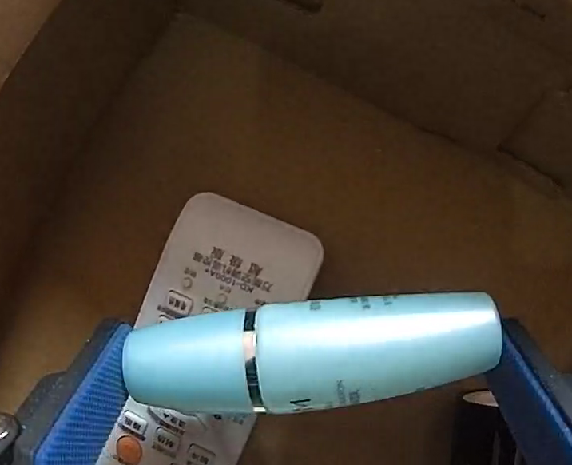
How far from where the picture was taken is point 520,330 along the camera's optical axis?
4.02 inches

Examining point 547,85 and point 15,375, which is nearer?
point 547,85

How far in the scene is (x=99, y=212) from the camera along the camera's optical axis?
176mm

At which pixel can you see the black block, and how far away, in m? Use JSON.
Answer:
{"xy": [473, 450], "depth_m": 0.135}

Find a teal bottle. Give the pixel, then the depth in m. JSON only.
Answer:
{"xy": [322, 359], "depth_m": 0.100}

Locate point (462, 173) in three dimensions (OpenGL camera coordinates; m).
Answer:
(0.064, 0.021, -0.169)

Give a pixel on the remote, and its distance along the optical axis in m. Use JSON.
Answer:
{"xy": [245, 251], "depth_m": 0.147}

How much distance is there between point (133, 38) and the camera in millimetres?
169

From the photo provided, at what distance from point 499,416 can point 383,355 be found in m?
0.061

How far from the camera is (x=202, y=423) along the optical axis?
145mm

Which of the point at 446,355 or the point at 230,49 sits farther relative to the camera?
the point at 230,49

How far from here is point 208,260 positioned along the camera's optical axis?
0.148 meters

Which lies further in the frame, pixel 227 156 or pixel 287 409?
pixel 227 156

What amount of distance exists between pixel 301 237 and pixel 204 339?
0.054 m

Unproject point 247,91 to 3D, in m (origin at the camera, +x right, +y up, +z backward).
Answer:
(-0.015, 0.053, -0.179)

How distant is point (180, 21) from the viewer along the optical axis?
0.185 metres

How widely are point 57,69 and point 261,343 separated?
0.347ft

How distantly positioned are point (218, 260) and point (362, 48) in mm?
80

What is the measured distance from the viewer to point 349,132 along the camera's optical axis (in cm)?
17.5

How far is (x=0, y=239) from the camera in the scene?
0.153 meters
